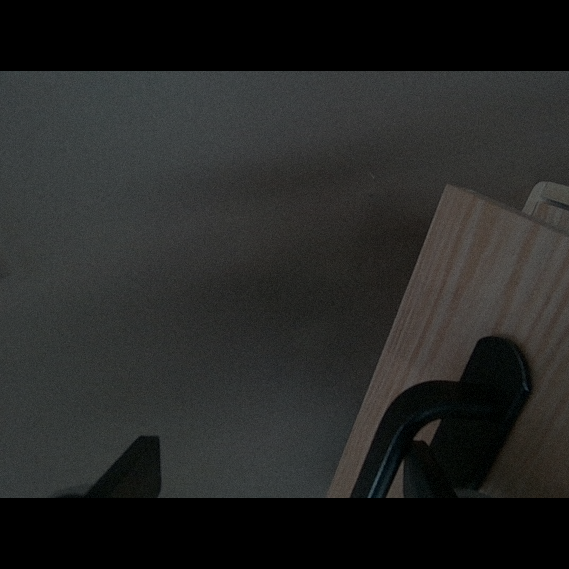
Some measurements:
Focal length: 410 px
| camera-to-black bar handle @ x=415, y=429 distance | 0.135 meters |
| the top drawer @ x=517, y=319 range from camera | 0.137 meters |
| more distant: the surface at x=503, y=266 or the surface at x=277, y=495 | the surface at x=277, y=495 |
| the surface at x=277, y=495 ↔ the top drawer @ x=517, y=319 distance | 0.445 meters |
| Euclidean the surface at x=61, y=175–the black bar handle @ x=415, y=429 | 0.310 meters |
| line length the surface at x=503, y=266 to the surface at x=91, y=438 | 0.423 meters |
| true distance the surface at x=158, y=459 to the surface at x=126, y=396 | 0.286 meters |
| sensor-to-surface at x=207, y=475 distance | 0.467 meters |
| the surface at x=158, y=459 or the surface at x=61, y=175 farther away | the surface at x=61, y=175 |
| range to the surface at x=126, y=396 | 0.409 meters |
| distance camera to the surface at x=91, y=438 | 0.423 meters |
